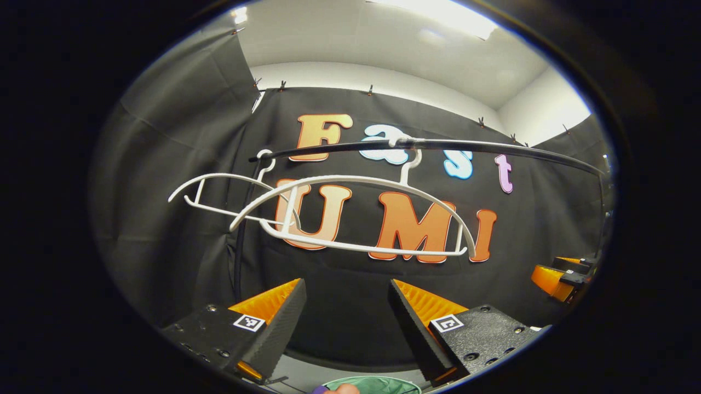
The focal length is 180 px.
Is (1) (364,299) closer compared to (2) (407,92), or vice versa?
(1) (364,299)

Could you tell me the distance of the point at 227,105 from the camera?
0.55 m

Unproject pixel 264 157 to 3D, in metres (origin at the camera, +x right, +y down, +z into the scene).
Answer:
(-0.201, -0.115, 0.370)

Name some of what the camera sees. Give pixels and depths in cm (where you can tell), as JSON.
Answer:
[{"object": "black rail", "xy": [438, 145], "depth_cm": 22.3}, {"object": "laundry hamper", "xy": [378, 386]}]

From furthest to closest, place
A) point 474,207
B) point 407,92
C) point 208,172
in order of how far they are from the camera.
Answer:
point 407,92 > point 474,207 > point 208,172

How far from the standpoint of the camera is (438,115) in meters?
0.80

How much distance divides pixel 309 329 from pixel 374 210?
2.195 ft

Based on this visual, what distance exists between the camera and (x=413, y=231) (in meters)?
0.58

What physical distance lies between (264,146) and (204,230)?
0.52 metres

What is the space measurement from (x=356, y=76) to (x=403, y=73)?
51.8 cm

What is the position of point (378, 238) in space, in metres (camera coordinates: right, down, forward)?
(0.101, 0.155, 0.593)

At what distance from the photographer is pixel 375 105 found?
0.79 meters

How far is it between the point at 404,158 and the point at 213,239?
91.8cm

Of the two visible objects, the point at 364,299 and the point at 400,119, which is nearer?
the point at 364,299

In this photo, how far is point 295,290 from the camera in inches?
4.98

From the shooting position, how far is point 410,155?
2.263 ft

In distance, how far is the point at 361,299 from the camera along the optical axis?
1.833 feet

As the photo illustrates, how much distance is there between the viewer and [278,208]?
677 millimetres
